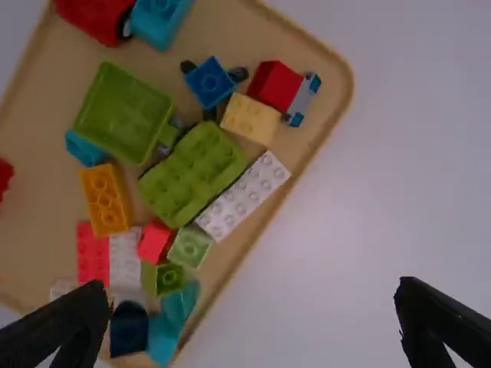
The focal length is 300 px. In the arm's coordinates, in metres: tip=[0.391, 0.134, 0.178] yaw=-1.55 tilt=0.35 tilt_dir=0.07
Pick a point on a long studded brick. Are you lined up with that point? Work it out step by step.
Long studded brick: pixel (241, 195)
Where the gripper would land: (256, 203)
Error right in the picture ≈ -0.015 m
Error up in the picture ≈ 0.007 m
Picture right, in the arm's axes = (cos(yaw), sin(yaw)) = (cos(-1.55), sin(-1.55)) = (0.021, -1.000)
Picture up, in the arm's axes = (-sin(yaw), cos(yaw)) = (1.000, 0.021)
Move = error right * picture right + error up * picture up = -0.015 * (0.021, -1.000) + 0.007 * (1.000, 0.021) = (0.007, 0.015) m
Target = tip + move = (0.391, 0.134) + (0.007, 0.015) = (0.398, 0.149) m
Length of the move = sqrt(0.007^2 + 0.015^2) = 0.017 m
Lined up (within 0.02 m)? 0.017 < 0.02, so yes
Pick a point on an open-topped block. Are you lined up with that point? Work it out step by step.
Open-topped block: pixel (123, 113)
Where the gripper would land: (256, 203)
Error right in the picture ≈ -0.107 m
Error up in the picture ≈ 0.080 m
Picture right, in the arm's axes = (cos(yaw), sin(yaw)) = (cos(-1.55), sin(-1.55)) = (0.021, -1.000)
Picture up, in the arm's axes = (-sin(yaw), cos(yaw)) = (1.000, 0.021)
Move = error right * picture right + error up * picture up = -0.107 * (0.021, -1.000) + 0.080 * (1.000, 0.021) = (0.078, 0.109) m
Target = tip + move = (0.391, 0.134) + (0.078, 0.109) = (0.469, 0.243) m
Length of the move = sqrt(0.078^2 + 0.109^2) = 0.134 m
Lined up (within 0.02 m)? 0.134 >= 0.02, so no
